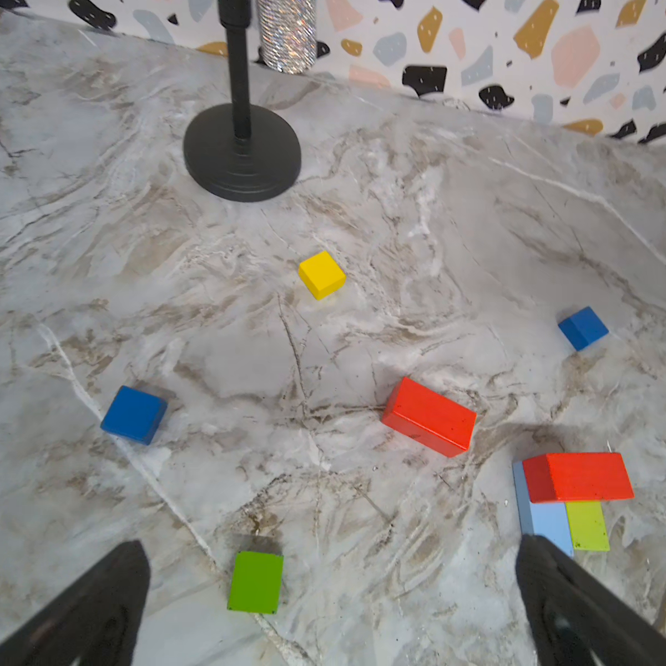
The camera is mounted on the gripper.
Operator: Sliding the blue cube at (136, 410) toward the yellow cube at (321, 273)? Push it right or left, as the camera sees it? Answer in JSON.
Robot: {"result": "right"}
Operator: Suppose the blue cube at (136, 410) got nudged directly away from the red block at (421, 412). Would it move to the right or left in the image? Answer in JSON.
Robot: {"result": "left"}
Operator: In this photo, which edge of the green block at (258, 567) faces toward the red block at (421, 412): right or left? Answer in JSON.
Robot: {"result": "right"}
